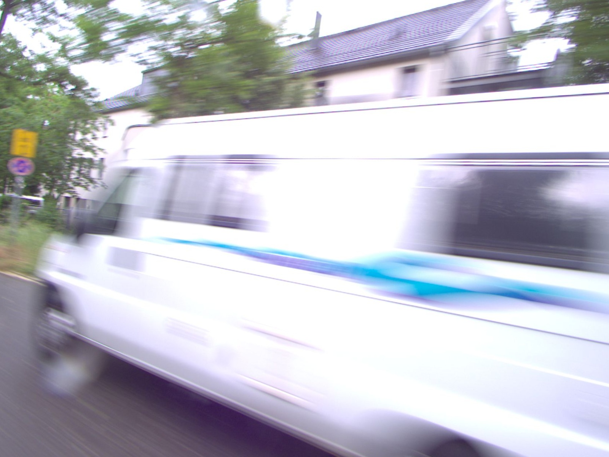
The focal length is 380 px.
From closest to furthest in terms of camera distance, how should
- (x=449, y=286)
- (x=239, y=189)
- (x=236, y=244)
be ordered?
(x=449, y=286) < (x=236, y=244) < (x=239, y=189)

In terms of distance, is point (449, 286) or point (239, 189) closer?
point (449, 286)

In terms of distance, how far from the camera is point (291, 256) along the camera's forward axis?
2345 mm

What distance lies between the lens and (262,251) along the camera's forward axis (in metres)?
2.45

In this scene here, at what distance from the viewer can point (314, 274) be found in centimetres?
222

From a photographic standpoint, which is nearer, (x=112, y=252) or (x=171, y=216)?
(x=171, y=216)

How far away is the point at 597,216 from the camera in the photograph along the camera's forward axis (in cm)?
308

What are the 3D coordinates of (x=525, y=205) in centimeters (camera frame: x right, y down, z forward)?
(194, -19, 336)

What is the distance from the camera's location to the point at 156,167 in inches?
125

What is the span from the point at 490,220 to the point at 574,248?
0.66 metres

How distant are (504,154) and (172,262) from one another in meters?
2.27

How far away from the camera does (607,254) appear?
119 inches

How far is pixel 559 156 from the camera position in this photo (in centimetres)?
180

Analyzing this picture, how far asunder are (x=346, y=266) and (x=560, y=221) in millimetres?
2226

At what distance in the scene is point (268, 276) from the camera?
7.79ft

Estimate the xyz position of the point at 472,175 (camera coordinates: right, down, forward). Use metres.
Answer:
(0.86, -0.26, 1.97)

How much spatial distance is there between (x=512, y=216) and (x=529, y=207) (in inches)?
5.8

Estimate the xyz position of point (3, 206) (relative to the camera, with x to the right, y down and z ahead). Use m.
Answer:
(-15.36, -1.07, 18.76)

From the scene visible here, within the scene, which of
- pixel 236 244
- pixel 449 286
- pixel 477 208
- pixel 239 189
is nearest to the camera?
pixel 449 286

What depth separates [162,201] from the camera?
305 centimetres

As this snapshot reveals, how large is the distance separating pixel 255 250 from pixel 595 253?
2774mm

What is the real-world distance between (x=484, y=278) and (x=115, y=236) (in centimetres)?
342

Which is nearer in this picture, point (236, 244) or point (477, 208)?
point (236, 244)
